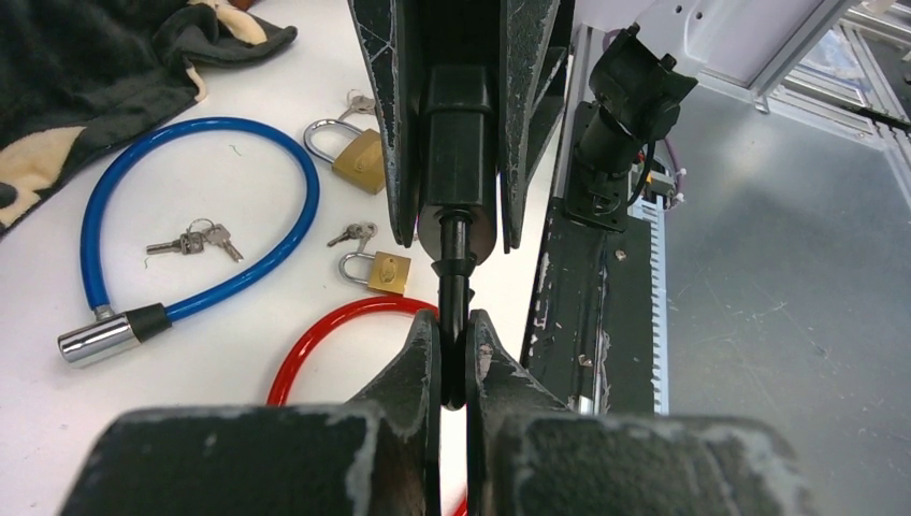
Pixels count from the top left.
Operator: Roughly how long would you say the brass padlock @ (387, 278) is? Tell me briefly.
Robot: I make the brass padlock @ (387, 278) about 58 mm.
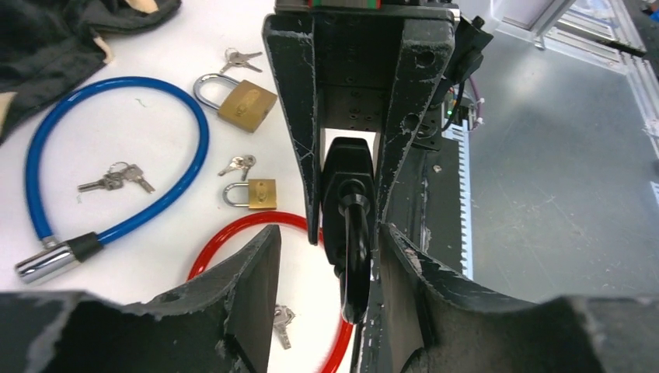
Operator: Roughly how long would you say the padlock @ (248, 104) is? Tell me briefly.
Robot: I make the padlock @ (248, 104) about 106 mm.
